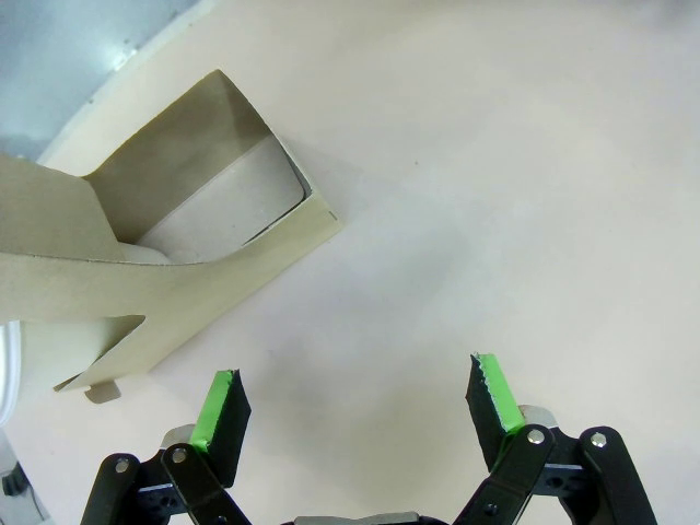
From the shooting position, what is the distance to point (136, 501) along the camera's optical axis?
79 mm

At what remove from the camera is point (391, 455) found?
23.0 cm

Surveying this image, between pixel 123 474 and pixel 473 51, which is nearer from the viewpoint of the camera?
pixel 123 474

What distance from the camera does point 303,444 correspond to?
0.780 feet

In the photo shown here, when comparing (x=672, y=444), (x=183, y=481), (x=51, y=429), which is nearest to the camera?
(x=183, y=481)

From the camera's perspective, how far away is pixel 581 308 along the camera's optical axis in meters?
0.221

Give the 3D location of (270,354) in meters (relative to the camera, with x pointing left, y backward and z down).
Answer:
(0.050, -0.246, 0.055)

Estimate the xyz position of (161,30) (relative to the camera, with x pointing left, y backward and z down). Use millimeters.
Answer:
(165, -276, -209)

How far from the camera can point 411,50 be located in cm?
24.9

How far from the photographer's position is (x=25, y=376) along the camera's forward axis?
0.107 metres

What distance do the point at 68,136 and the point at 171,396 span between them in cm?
25.5

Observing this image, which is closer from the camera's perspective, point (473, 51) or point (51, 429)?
point (473, 51)

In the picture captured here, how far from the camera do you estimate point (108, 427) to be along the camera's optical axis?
259 mm

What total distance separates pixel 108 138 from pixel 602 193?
38.0 centimetres

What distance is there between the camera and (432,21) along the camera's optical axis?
249mm

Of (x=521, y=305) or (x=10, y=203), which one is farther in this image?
(x=521, y=305)

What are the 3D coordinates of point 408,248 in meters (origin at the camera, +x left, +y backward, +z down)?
(-0.036, -0.239, -0.012)

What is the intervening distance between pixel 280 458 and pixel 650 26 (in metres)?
0.455

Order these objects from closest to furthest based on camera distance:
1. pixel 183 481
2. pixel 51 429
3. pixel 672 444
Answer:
1. pixel 183 481
2. pixel 672 444
3. pixel 51 429

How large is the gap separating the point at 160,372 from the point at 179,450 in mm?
190

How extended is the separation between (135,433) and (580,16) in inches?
18.89

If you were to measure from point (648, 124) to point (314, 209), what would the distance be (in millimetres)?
254

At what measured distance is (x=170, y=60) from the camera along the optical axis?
278 mm
